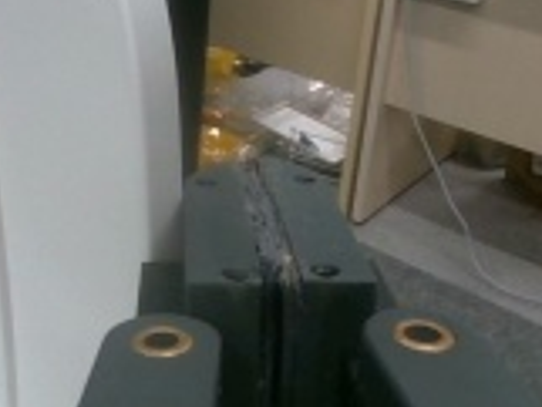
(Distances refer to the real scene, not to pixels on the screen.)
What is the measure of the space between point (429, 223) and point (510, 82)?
48.1 cm

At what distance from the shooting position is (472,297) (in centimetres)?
161.6

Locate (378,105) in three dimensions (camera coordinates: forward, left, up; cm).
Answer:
(163.3, -23.0, 21.5)

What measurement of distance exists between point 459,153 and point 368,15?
0.685 metres

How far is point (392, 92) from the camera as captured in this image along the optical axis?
5.267ft

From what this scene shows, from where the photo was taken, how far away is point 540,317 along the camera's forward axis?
1577 millimetres

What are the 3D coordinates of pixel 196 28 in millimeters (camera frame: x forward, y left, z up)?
(1377, 143, 334)

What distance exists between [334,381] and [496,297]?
1612 millimetres

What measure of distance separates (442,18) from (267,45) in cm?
44.6

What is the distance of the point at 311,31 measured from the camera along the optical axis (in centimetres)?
165.1

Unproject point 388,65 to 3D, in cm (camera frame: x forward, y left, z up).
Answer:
(157.5, -24.4, 29.3)

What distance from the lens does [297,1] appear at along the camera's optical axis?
1629mm

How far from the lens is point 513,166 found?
6.554 ft

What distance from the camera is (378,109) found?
5.390 ft

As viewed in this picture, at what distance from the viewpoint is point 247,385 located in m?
0.080

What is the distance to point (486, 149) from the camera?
2.066 m

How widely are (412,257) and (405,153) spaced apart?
0.276m
